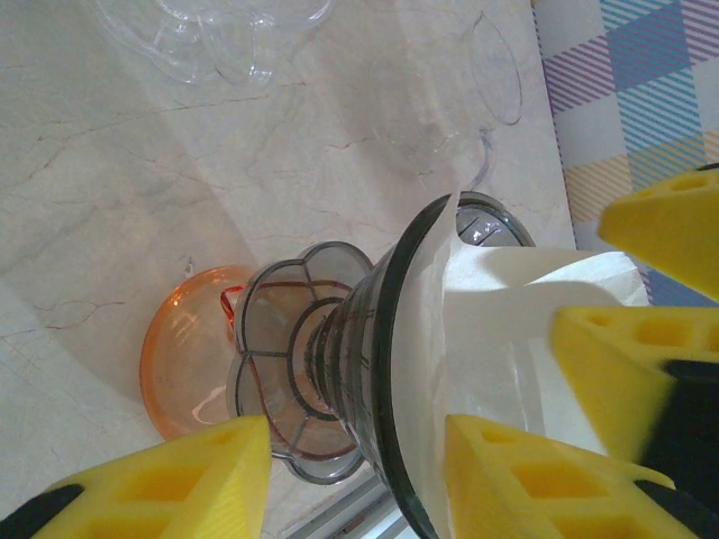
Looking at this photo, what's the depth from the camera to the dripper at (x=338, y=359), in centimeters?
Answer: 13.1 centimeters
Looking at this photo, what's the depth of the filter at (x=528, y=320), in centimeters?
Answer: 12.1 centimeters
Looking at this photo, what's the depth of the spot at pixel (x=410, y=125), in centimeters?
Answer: 39.5 centimeters
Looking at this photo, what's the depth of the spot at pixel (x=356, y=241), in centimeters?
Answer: 33.1 centimeters
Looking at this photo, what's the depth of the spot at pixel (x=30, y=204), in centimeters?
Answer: 19.1 centimeters
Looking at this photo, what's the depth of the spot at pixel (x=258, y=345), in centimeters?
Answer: 15.8 centimeters
